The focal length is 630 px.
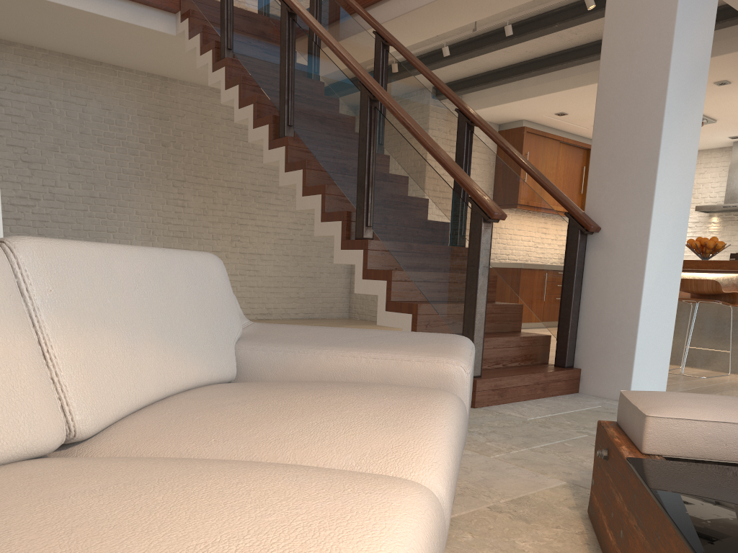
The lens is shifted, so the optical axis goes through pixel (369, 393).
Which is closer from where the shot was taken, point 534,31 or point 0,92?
point 534,31

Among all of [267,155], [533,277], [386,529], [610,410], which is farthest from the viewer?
[267,155]

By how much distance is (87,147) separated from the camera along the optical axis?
6.99 meters

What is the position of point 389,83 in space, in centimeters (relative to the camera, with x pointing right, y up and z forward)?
(17, 254, 513)

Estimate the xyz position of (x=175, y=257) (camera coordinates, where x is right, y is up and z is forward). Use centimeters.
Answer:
(-51, 36, 165)

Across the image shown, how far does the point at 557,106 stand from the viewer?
25.5 feet

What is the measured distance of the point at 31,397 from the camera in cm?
105

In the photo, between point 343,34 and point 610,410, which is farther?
point 343,34

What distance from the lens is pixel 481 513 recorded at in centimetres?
193

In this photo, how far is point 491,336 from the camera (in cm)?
393

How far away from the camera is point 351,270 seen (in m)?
9.51

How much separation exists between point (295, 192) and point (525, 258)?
17.3 feet

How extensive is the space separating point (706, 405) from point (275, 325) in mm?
1334

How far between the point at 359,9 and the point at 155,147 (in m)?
3.28

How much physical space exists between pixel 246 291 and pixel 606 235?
222 inches

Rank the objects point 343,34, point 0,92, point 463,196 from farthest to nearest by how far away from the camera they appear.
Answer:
point 0,92 > point 343,34 > point 463,196

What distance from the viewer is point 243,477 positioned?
33.8 inches

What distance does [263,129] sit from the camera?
4.93m

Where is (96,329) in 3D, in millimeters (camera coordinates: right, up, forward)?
(-544, 128, 1256)

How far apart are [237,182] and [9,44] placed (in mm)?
2758

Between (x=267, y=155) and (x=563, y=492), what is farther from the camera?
(x=267, y=155)

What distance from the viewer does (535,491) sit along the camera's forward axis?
2.16 meters

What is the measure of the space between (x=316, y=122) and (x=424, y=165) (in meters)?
1.21
